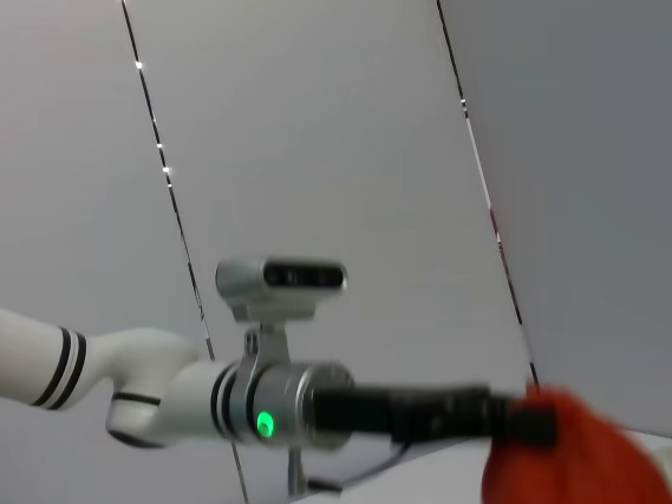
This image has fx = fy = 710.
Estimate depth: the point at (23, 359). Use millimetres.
The point at (23, 359) sits about 498 millimetres away.
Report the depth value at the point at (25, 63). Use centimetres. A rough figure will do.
Around 83 centimetres.
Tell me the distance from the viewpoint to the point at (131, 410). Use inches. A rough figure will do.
The depth is 21 inches.
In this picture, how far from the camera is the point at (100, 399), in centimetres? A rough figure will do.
82 centimetres.
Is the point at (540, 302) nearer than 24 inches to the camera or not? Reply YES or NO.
NO
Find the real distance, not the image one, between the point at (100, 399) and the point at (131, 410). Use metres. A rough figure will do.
About 0.31 metres, straight-line.
